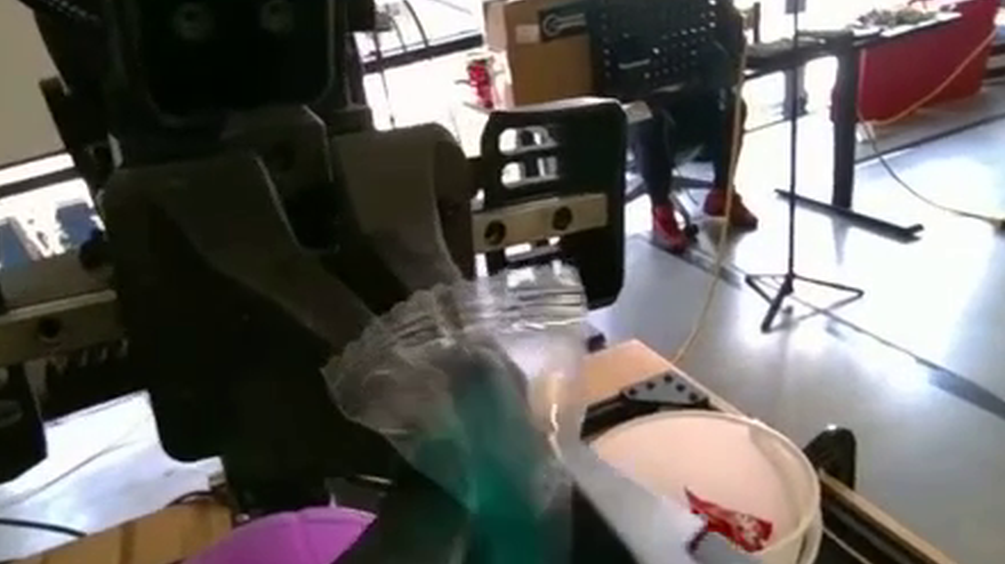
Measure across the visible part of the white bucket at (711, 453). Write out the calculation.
Actual span ≈ 13.1 cm
Edge pixels: (647, 418), (822, 531)
Span in pixels = √((822 - 647)² + (531 - 418)²) = 208 px
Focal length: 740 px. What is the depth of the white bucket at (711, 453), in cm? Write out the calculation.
Depth = focal length · actual span / span in pixels = 740 · 13.1 / 208 = 46.6 cm
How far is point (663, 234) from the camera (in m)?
3.123
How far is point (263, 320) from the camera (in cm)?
13.8
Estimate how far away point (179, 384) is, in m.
0.144
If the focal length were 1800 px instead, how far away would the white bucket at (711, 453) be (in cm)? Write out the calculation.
Depth = focal length · actual span / span in pixels = 1800 · 13.1 / 208 = 113.4 cm
